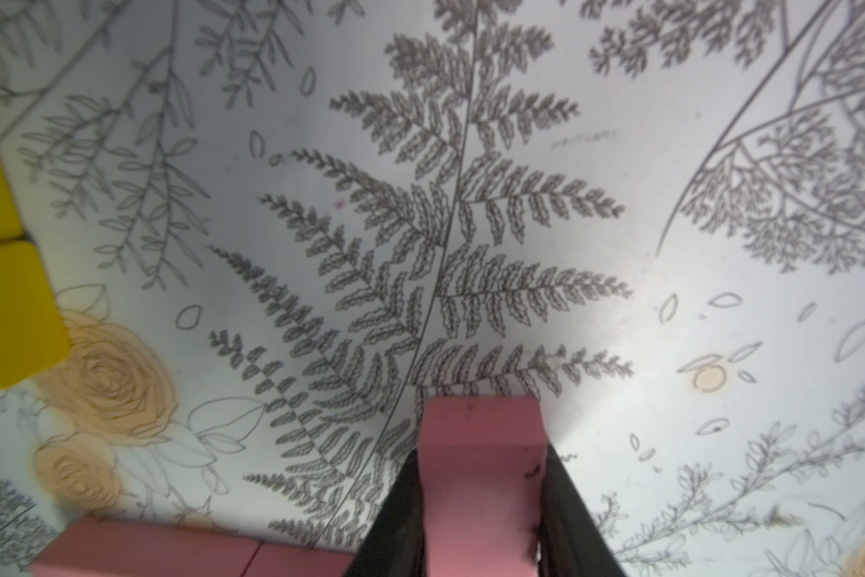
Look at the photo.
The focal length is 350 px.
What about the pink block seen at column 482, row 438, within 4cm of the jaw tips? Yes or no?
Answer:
Yes
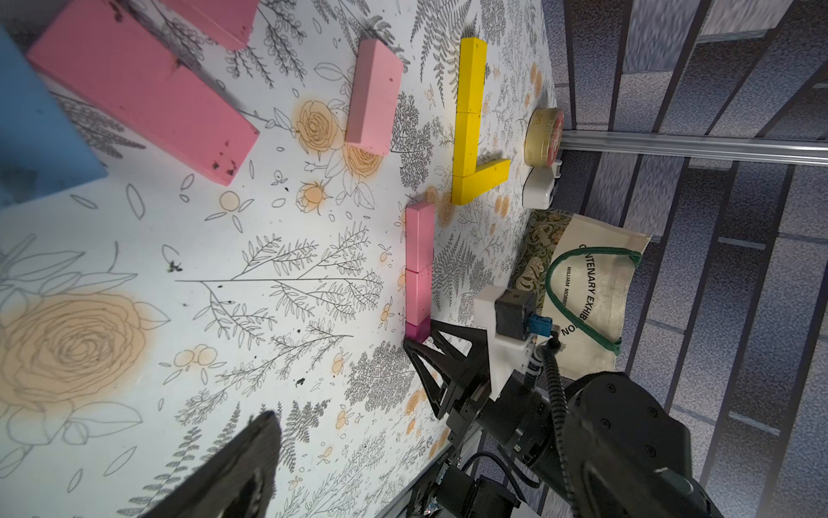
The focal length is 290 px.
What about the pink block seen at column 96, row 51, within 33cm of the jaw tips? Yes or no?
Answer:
Yes
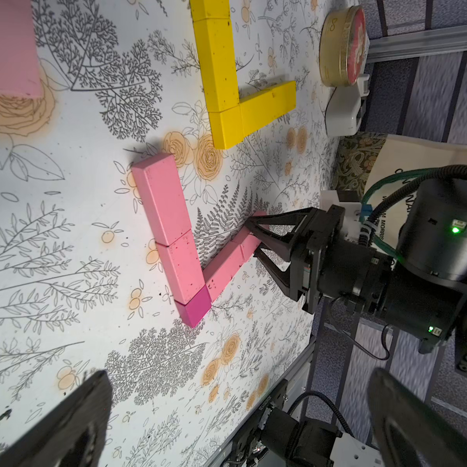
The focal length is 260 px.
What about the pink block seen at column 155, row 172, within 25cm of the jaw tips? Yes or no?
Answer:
Yes
